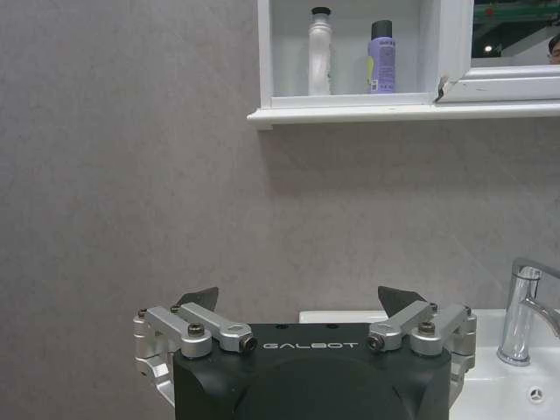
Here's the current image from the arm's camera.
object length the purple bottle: 11.9 centimetres
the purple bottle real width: 4.2 centimetres
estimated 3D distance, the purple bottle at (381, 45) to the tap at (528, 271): 45.2 centimetres
